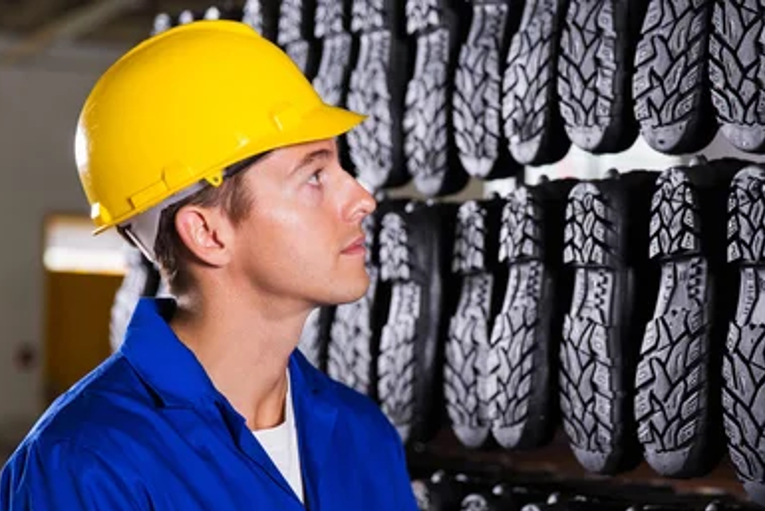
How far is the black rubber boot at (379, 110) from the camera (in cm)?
281.6
